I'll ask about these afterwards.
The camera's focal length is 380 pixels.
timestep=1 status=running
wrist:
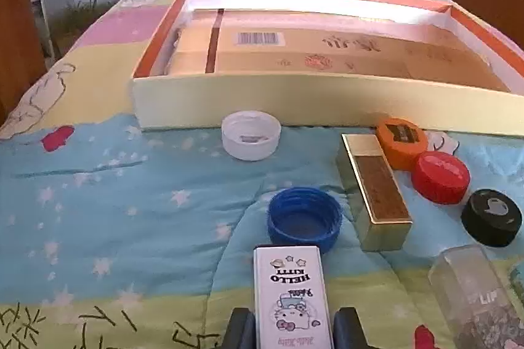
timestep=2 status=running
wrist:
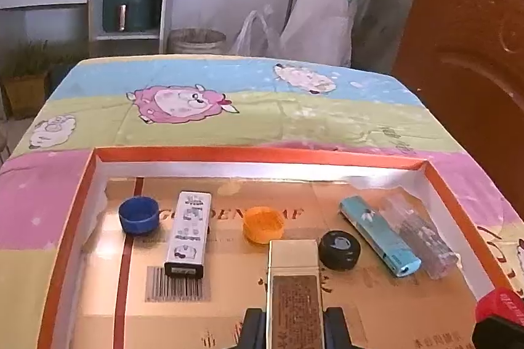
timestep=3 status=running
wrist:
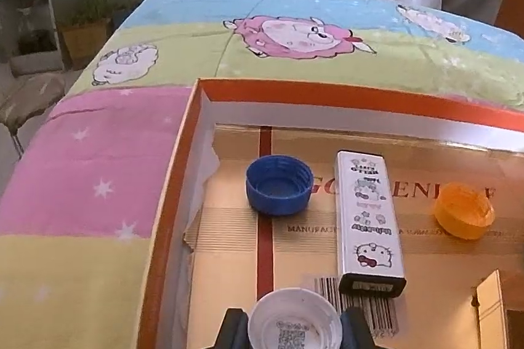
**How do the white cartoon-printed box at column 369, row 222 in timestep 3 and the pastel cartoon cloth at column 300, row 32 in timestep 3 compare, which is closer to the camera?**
the white cartoon-printed box

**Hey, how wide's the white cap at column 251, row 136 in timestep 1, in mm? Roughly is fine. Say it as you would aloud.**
thirty millimetres

